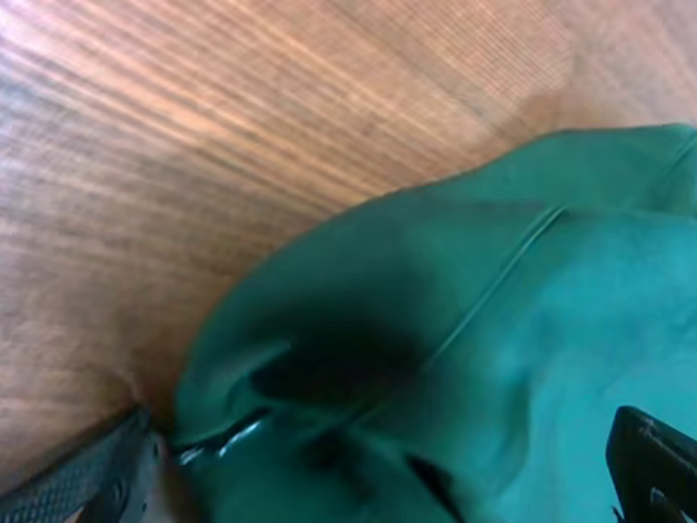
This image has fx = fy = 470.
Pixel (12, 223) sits 9 cm from the camera.
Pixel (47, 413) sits 9 cm from the camera.
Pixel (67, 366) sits 10 cm from the camera.
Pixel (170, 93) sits 10 cm from the camera.
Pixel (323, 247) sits 12 cm from the camera.
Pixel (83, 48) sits 9 cm from the camera.
